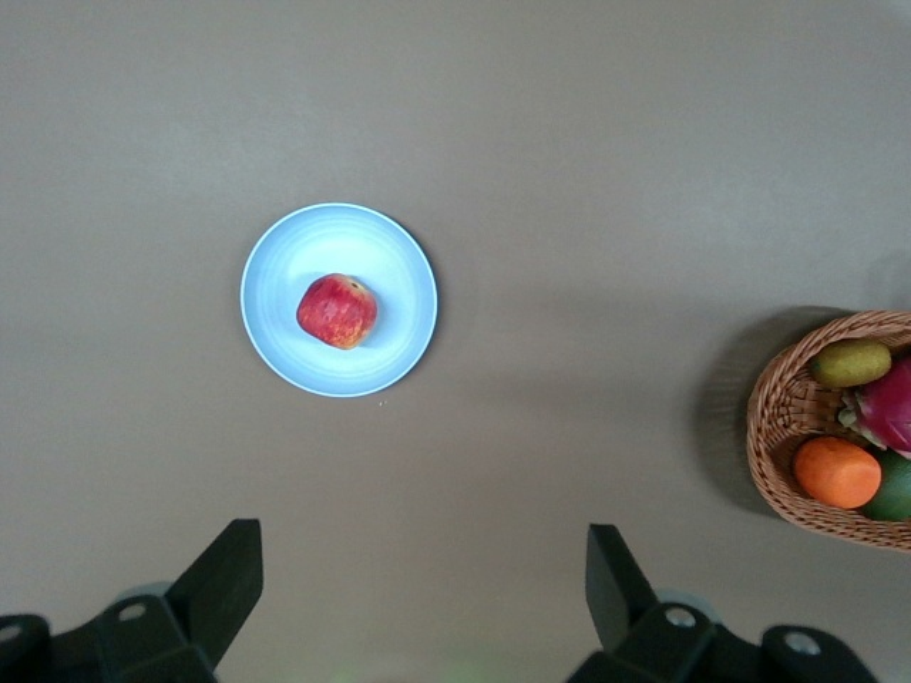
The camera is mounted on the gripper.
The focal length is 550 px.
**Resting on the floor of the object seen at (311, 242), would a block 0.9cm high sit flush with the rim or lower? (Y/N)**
Y

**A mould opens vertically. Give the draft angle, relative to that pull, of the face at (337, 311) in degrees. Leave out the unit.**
74

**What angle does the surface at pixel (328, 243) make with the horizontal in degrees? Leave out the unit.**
7

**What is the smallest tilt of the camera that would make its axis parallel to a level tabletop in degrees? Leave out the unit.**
79

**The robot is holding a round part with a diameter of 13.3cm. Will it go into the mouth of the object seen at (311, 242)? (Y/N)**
Y

